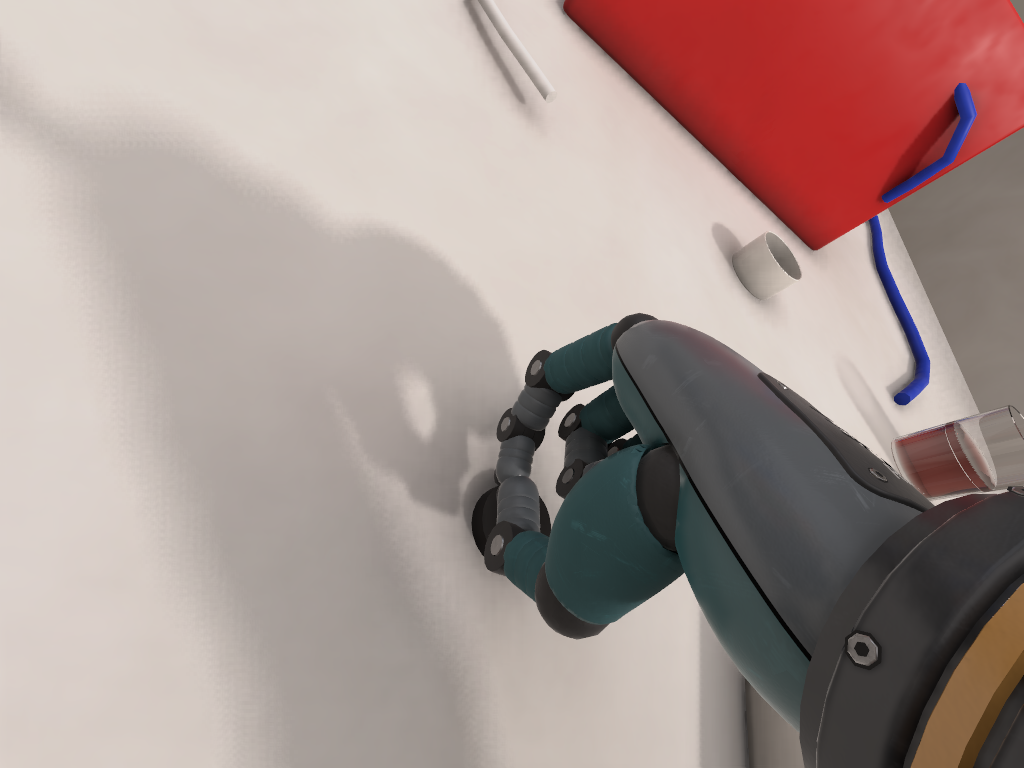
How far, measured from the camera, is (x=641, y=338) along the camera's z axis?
0.124 m

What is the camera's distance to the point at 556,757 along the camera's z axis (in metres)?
0.171

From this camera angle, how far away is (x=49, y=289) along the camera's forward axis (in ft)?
0.473

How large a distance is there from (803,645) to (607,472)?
0.046 metres

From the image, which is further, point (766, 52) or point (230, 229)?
point (766, 52)

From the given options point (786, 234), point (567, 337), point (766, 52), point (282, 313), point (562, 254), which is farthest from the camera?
point (786, 234)

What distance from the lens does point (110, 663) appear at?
119 mm

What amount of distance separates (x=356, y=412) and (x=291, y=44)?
0.681 feet

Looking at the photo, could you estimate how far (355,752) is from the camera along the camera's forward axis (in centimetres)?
13.9

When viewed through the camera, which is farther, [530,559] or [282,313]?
[282,313]

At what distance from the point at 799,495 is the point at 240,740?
0.503 feet

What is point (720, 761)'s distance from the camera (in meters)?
0.210

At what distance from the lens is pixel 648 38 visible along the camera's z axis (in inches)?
18.70

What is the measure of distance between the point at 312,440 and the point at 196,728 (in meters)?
0.085

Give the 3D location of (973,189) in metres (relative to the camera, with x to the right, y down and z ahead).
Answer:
(2.382, -1.004, 2.393)

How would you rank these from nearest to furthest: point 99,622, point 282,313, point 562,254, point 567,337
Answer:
point 99,622 < point 282,313 < point 567,337 < point 562,254

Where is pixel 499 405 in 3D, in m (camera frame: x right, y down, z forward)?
(-0.006, 0.010, 0.223)

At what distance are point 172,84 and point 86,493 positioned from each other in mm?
173

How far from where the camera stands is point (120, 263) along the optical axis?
0.518 ft

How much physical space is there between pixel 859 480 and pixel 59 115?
262 mm

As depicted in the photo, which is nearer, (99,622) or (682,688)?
(99,622)

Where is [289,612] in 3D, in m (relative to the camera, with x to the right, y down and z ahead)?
(-0.069, 0.071, 0.144)

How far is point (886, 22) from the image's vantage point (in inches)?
16.81
